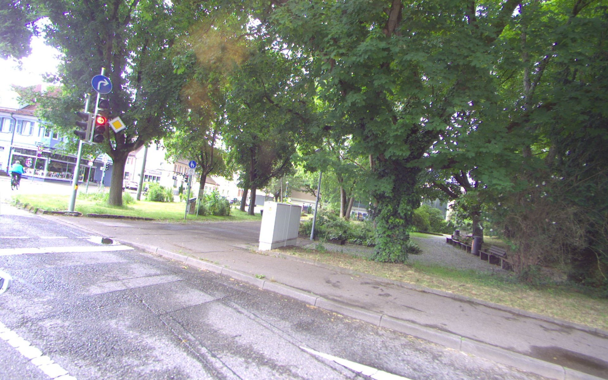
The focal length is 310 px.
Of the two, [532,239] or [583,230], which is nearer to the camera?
[583,230]

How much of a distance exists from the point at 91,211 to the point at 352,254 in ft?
33.1

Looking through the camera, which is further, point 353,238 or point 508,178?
point 353,238

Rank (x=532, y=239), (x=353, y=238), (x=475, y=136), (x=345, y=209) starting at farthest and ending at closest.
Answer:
(x=345, y=209) > (x=353, y=238) > (x=532, y=239) > (x=475, y=136)

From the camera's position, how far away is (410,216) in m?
8.66

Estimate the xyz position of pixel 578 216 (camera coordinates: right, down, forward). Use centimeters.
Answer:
(658, 42, 752)

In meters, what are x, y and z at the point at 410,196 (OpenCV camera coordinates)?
(2.85, -0.05, 8.45)

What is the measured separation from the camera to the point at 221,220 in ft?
62.3

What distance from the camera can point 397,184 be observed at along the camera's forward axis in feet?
28.4

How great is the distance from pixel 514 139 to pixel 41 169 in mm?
46756

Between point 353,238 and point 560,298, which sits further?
point 353,238

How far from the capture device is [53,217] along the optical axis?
9.73 metres

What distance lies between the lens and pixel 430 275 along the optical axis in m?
8.21

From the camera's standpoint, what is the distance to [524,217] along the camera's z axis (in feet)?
26.2

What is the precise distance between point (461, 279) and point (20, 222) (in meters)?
11.9

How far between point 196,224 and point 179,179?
49999 millimetres

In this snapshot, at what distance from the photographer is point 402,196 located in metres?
8.63

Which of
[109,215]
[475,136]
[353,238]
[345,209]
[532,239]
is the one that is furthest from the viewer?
[345,209]

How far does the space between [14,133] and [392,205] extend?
4703 centimetres

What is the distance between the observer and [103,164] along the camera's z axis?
149ft

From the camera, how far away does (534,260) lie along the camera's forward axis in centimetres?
794

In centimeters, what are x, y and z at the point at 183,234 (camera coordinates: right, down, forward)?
(-402, 115, 1029)

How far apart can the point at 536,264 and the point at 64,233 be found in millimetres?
11878
